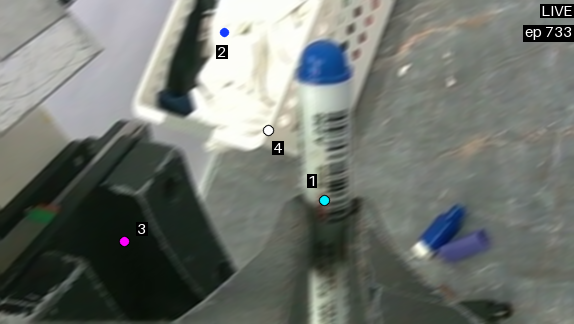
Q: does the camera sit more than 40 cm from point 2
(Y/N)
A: Y
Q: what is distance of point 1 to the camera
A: 13.3 cm
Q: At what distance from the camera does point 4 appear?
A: 44.8 cm
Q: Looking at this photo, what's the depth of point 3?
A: 17.0 cm
